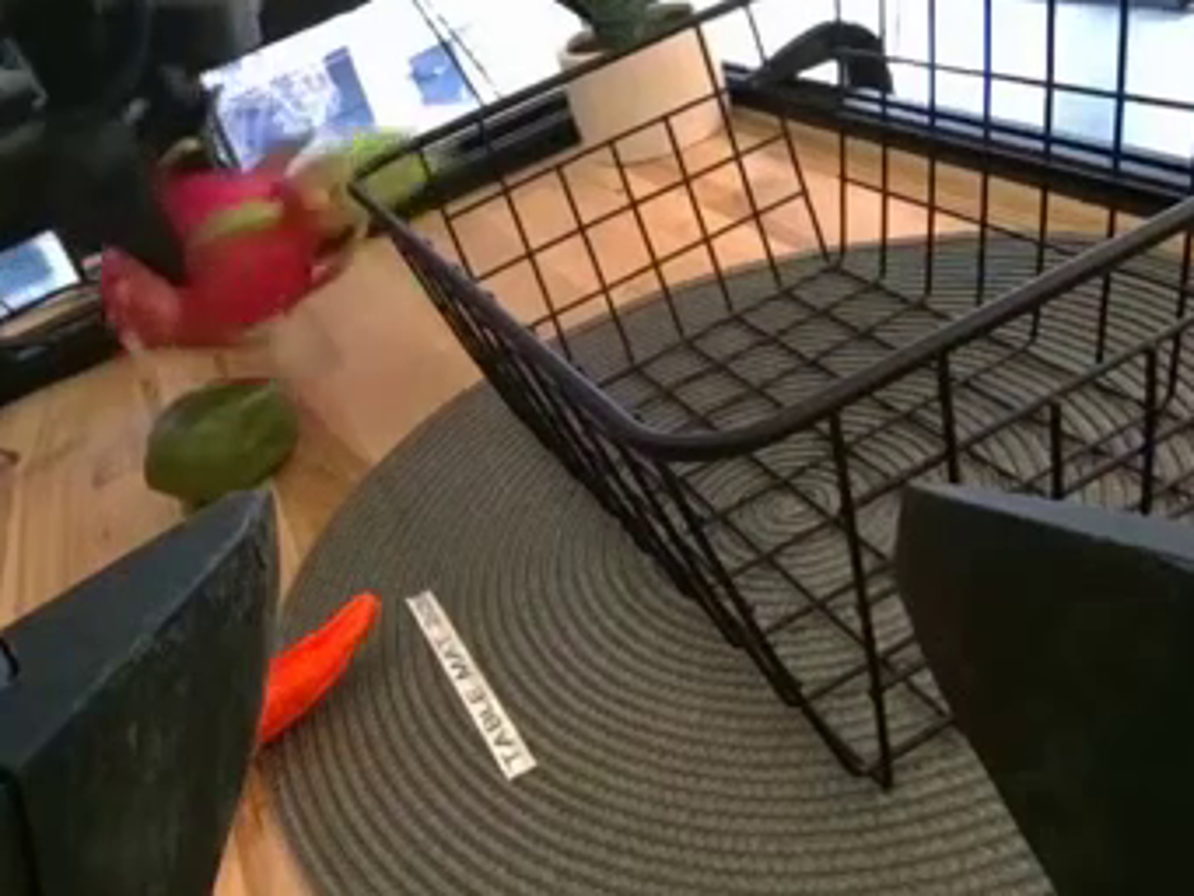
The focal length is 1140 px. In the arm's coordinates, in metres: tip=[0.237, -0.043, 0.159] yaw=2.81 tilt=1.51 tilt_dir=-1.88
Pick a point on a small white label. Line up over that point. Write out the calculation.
Small white label: at (446, 645)
Spot straight below the gripper: below the image
Gap right in the image: about -0.085 m
Gap up in the image: about 0.210 m
Image right, in the arm's axes = (cos(yaw), sin(yaw)) = (cos(2.81), sin(2.81)) = (-0.946, 0.326)
Image up, in the arm's axes = (-sin(yaw), cos(yaw)) = (-0.326, -0.946)
Move = gap right * image right + gap up * image up = -0.085 * (-0.946, 0.326) + 0.210 * (-0.326, -0.946) = (0.012, -0.226) m
Goal = tip + move = (0.237, -0.043) + (0.012, -0.226) = (0.249, -0.269) m
Length of the move = sqrt(0.012^2 + (-0.226)^2) = 0.226 m
Lined up to begin with (within 0.02 m)? 0.226 >= 0.02, so no
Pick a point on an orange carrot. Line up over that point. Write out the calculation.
Orange carrot: at (313, 663)
Spot straight below the gripper: below the image
Gap right in the image: about -0.124 m
Gap up in the image: about 0.196 m
Image right, in the arm's axes = (cos(yaw), sin(yaw)) = (cos(2.81), sin(2.81)) = (-0.946, 0.326)
Image up, in the arm's axes = (-sin(yaw), cos(yaw)) = (-0.326, -0.946)
Move = gap right * image right + gap up * image up = -0.124 * (-0.946, 0.326) + 0.196 * (-0.326, -0.946) = (0.053, -0.226) m
Goal = tip + move = (0.237, -0.043) + (0.053, -0.226) = (0.290, -0.269) m
Length of the move = sqrt(0.053^2 + (-0.226)^2) = 0.232 m
Lined up to begin with (within 0.02 m)? 0.232 >= 0.02, so no
